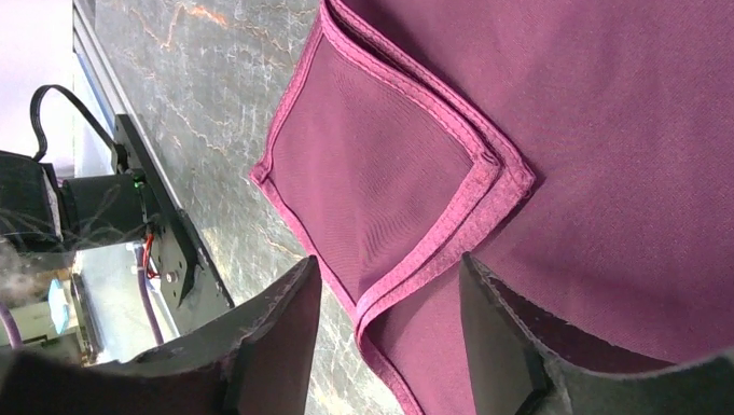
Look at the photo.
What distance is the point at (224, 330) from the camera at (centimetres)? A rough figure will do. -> 9 cm
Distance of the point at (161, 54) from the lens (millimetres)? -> 384 mm
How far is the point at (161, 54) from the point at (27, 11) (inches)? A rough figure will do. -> 12 in
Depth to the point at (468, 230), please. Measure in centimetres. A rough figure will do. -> 16 cm
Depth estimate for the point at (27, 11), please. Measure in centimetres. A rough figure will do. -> 57 cm
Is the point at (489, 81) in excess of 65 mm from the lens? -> Yes
